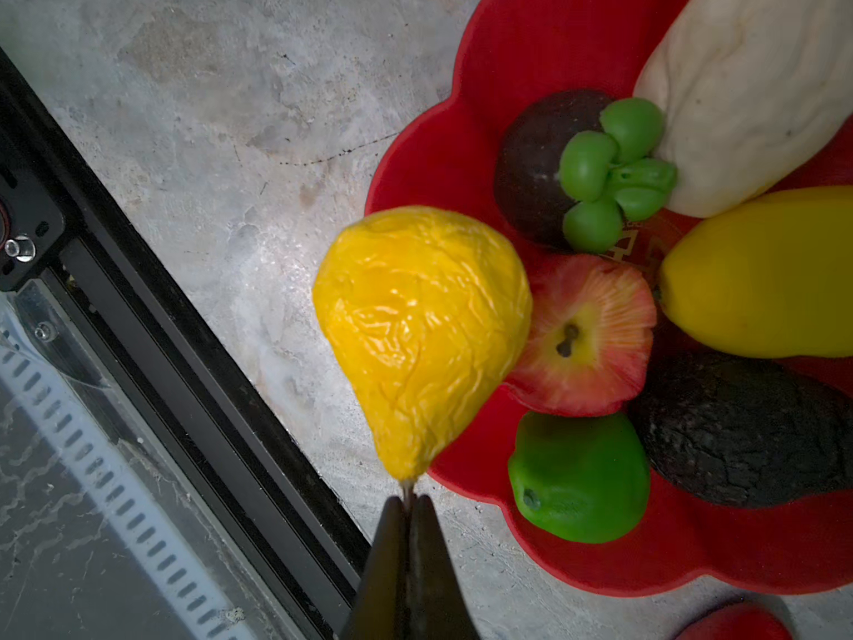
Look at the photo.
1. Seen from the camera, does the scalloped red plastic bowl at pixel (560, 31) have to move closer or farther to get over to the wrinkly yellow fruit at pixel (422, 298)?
closer
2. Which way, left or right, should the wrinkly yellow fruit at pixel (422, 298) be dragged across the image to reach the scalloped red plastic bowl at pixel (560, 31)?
right
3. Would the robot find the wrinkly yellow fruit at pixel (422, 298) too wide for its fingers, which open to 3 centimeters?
Yep
